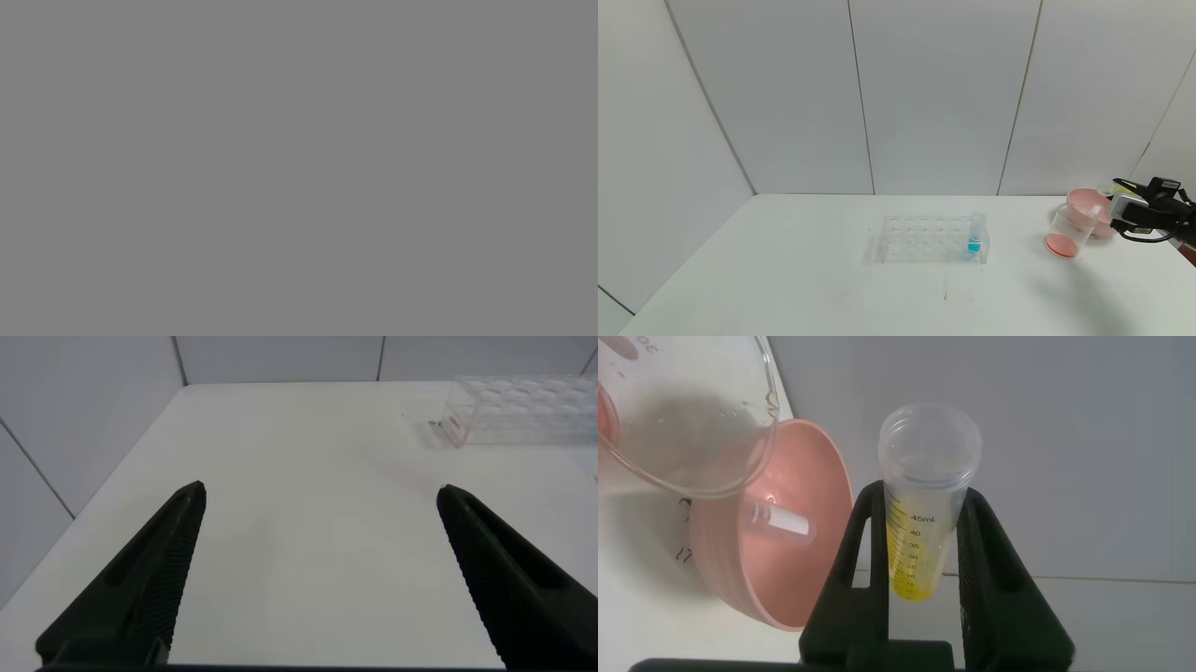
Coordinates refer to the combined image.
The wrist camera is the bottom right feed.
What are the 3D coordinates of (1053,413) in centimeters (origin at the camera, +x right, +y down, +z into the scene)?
(14.8, -8.8, 28.1)

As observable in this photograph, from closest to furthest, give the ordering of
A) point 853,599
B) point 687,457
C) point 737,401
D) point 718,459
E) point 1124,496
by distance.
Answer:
point 853,599
point 718,459
point 687,457
point 737,401
point 1124,496

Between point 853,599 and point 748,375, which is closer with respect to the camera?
point 853,599

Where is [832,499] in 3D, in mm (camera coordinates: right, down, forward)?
(-59, -7, 285)

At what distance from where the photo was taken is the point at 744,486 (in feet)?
0.512

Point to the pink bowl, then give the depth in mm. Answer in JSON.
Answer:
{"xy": [800, 568], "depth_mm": 270}

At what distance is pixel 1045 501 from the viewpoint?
0.332 m

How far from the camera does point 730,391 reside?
24.4 cm

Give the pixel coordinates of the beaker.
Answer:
[687,425]

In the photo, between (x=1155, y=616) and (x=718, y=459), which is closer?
(x=718, y=459)

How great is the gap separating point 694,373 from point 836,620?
0.225 m

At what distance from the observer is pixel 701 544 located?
16.9 centimetres

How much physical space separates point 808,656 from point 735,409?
0.792 feet

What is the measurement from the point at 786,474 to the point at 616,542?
0.124 metres

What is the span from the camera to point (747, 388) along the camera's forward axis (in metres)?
0.261

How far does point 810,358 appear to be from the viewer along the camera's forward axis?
29.1 cm

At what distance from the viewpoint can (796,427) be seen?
8.58 inches

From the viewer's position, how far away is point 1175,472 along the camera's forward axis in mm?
294

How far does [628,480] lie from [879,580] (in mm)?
172
